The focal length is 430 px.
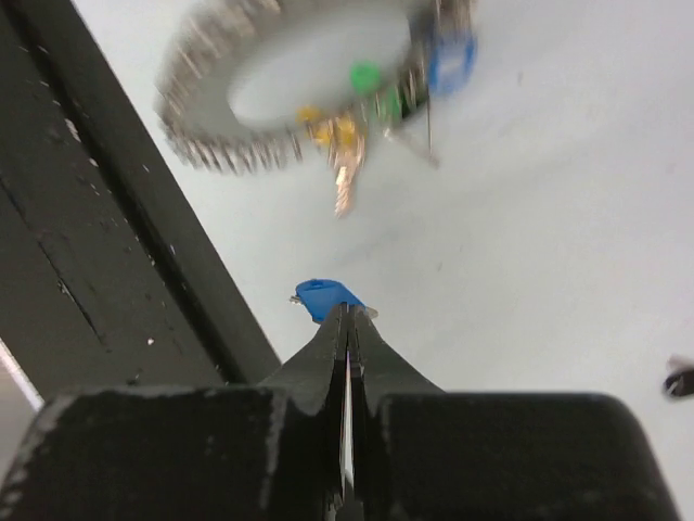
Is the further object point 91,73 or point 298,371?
point 91,73

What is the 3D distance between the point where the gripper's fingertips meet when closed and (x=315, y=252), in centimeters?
15.9

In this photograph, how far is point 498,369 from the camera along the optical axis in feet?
1.060

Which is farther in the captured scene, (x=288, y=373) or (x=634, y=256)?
(x=634, y=256)

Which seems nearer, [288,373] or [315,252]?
[288,373]

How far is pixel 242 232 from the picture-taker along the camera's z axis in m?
0.301

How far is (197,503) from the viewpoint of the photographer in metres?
0.029

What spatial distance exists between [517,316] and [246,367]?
20.6 centimetres

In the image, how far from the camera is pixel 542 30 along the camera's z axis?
0.303 metres

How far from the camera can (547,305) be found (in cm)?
32.2

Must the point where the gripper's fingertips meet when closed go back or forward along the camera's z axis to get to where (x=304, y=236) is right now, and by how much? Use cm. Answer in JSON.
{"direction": "forward", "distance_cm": 15.4}

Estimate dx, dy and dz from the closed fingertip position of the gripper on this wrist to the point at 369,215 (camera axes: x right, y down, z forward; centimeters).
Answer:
(1.4, -5.1, 15.6)

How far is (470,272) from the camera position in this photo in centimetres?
31.5

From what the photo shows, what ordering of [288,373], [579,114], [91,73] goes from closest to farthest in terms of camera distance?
[288,373]
[91,73]
[579,114]

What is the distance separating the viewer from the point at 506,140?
308 millimetres

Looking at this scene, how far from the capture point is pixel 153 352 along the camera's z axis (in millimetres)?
301

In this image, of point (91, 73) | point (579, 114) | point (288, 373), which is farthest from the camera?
point (579, 114)

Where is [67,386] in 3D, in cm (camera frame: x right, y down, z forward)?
(-20.2, 8.8, 29.8)

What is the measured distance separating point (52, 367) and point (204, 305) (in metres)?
0.114

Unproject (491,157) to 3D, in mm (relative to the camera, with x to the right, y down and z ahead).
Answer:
(102, -76, 308)

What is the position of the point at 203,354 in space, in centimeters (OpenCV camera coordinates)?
(-10.7, 6.6, 30.4)

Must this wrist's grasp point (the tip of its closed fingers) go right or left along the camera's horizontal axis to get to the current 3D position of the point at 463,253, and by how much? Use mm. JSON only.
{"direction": "right", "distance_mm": 84}

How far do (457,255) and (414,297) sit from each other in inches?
1.74

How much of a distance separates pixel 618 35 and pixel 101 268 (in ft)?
1.337

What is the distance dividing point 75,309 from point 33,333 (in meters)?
0.034

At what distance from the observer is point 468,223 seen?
312 millimetres
